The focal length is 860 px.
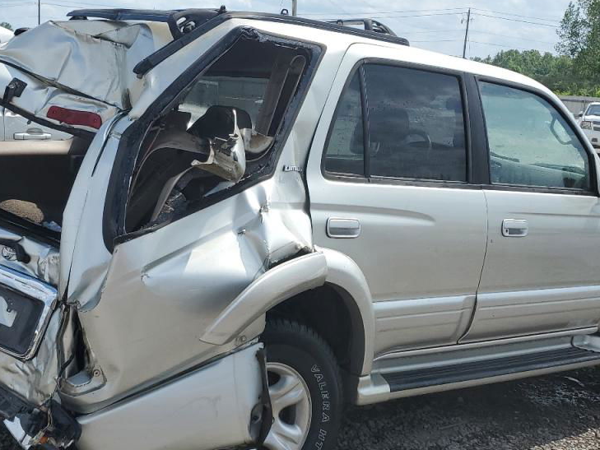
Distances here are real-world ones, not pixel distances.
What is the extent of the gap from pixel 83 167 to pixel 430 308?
72.8 inches

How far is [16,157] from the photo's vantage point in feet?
15.4

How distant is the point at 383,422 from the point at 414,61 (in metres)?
1.99

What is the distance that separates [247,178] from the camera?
3.40m

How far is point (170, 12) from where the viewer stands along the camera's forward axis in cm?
344

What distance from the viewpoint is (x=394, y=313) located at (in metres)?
3.97

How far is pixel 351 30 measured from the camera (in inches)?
162

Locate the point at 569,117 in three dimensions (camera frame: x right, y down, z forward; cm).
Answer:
(153, -61, 499)

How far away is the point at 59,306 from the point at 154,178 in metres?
0.63

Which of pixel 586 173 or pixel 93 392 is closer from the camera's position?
pixel 93 392

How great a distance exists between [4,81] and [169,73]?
2.16 ft

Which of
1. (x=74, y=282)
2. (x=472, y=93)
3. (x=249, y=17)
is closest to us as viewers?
(x=74, y=282)

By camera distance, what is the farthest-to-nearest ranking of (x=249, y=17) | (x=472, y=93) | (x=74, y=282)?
1. (x=472, y=93)
2. (x=249, y=17)
3. (x=74, y=282)

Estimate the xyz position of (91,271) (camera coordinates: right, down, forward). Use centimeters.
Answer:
(-70, 16, 290)

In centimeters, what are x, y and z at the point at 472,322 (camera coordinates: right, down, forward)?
(88, 49, 439)

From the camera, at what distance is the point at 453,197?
13.7ft

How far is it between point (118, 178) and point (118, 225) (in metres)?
0.17

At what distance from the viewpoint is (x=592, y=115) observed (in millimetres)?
29679

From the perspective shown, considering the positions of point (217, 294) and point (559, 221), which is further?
point (559, 221)

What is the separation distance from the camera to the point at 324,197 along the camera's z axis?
3.66 m

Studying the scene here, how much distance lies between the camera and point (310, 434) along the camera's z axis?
11.7ft

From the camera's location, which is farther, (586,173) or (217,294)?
(586,173)

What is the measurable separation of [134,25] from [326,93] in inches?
34.3
